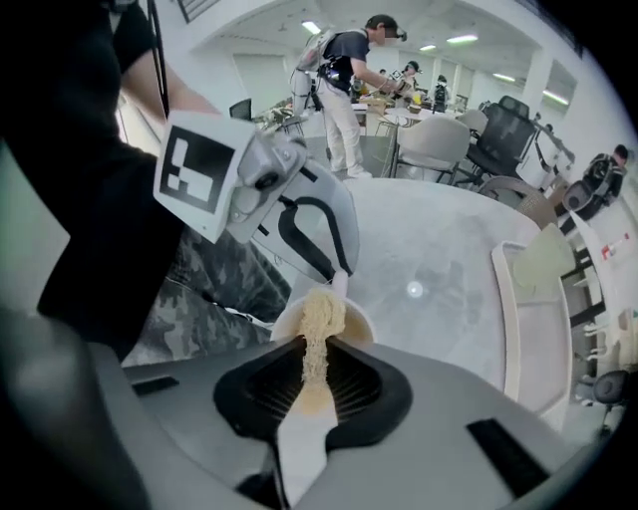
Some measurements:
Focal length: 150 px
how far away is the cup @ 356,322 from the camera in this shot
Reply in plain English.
The depth is 12.3 cm.
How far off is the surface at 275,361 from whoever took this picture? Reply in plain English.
Depth: 6.5 cm.
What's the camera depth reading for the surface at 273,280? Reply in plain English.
The camera is 38.3 cm from the surface at 273,280.
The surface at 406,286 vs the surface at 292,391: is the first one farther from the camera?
yes
